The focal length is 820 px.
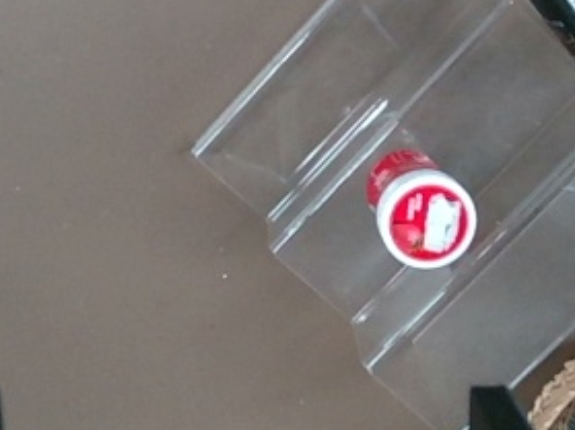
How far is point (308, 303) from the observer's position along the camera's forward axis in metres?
0.645

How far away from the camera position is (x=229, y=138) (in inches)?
23.88

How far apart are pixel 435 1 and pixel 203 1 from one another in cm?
16.9

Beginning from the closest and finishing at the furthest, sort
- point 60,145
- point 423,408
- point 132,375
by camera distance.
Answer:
1. point 423,408
2. point 60,145
3. point 132,375

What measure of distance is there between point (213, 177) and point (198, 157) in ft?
0.065

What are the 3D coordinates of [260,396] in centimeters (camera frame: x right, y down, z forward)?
(-2.1, 14.1, 66.7)

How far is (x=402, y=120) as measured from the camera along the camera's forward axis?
59.4cm

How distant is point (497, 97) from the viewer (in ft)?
1.943

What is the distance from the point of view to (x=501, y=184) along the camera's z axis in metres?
0.610

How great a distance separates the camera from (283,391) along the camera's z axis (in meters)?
0.665

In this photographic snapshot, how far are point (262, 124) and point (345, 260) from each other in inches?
4.59

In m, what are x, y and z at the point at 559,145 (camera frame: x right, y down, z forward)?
(0.200, -0.051, 0.597)

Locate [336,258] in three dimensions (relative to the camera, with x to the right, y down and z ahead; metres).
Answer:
(0.036, 0.031, 0.602)

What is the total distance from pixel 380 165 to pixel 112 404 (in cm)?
33.5

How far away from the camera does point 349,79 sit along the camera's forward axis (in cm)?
59.1

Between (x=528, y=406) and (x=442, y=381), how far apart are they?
153 millimetres

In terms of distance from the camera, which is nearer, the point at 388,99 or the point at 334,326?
the point at 388,99

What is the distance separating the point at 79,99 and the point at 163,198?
0.320 feet

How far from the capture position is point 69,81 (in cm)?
60.1

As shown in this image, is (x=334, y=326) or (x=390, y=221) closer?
(x=390, y=221)

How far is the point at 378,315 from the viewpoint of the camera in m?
0.567

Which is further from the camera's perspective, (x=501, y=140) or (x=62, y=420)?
(x=62, y=420)

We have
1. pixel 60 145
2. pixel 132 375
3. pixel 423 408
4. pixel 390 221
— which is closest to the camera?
pixel 390 221
